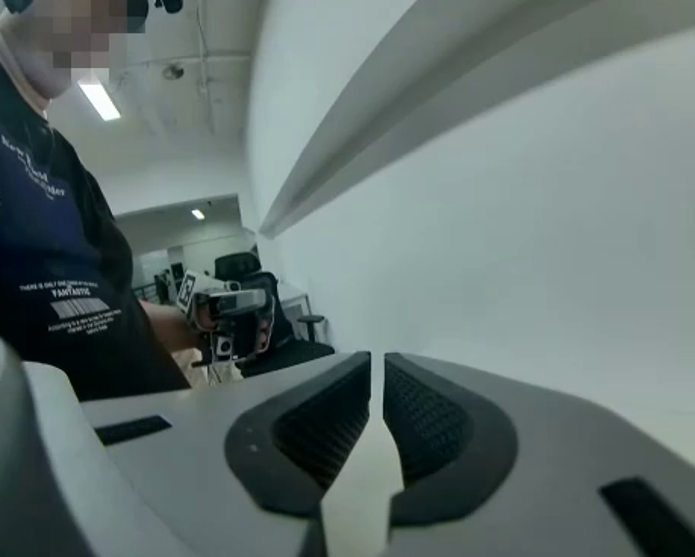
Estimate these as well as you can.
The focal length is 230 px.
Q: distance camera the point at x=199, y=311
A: 13.2 inches.
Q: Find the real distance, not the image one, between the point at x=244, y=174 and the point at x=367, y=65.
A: approx 127.6 inches
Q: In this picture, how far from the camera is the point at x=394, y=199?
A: The camera is 24.6 inches from the point at x=394, y=199.
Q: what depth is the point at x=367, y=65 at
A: Depth: 13.1 inches.
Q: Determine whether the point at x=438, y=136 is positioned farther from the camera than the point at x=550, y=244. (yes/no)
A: Yes
